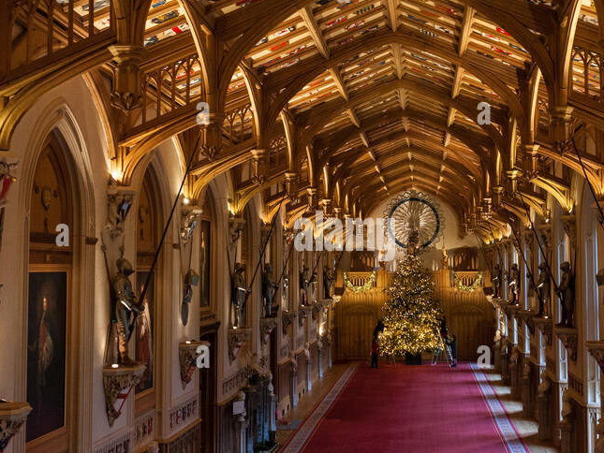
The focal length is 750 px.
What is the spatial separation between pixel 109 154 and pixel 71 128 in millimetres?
817

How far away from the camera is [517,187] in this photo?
1410 cm

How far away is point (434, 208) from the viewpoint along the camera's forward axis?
35.1m

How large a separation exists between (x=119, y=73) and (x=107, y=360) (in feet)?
12.4

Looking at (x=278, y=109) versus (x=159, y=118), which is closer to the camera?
(x=159, y=118)

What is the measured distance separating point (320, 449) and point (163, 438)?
574 cm

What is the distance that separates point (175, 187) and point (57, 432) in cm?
416

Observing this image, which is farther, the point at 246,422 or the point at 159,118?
the point at 246,422

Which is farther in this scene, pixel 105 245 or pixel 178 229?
pixel 178 229

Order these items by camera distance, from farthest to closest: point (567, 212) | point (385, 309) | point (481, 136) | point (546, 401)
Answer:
point (385, 309), point (481, 136), point (546, 401), point (567, 212)

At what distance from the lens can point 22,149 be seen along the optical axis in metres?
7.09

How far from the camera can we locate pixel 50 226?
7.81 metres

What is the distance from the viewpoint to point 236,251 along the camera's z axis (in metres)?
14.3

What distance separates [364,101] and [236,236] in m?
5.63

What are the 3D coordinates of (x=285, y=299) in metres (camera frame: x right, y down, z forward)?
(-0.44, 1.96, 20.11)

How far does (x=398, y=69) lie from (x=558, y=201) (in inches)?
184

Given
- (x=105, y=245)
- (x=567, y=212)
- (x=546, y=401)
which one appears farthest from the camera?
(x=546, y=401)

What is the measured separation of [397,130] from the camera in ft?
75.9

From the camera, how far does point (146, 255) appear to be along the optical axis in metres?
10.3

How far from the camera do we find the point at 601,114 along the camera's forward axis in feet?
26.8

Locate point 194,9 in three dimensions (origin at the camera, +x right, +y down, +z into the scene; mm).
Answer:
(-1200, -2427, 8748)

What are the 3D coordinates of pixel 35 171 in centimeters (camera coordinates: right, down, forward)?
(-252, -51, 734)

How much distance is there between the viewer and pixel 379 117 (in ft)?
67.9
